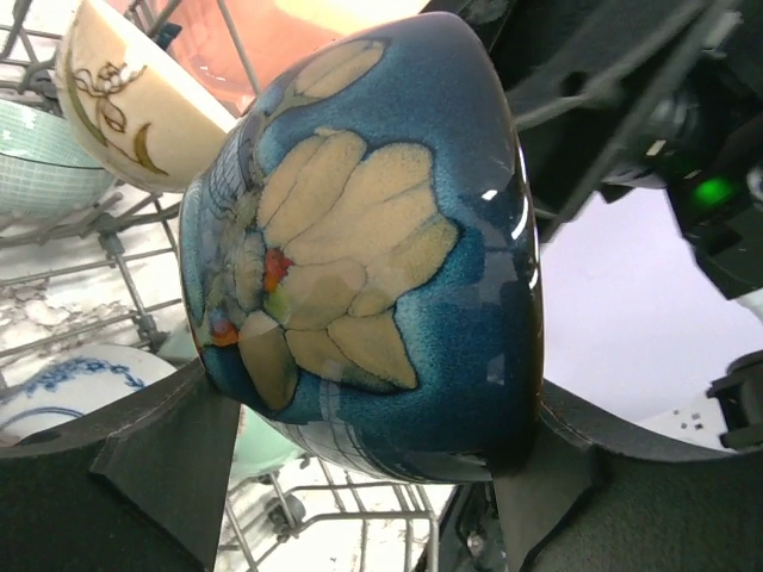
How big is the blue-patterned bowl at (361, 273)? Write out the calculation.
Real size ≈ 9.1 cm
Opposite edges: (337, 42), (381, 475)
Size in the image = √((381 - 337)² + (475 - 42)²) = 435 px
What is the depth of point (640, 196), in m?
0.699
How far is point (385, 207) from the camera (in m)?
0.079
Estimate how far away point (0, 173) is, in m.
0.225
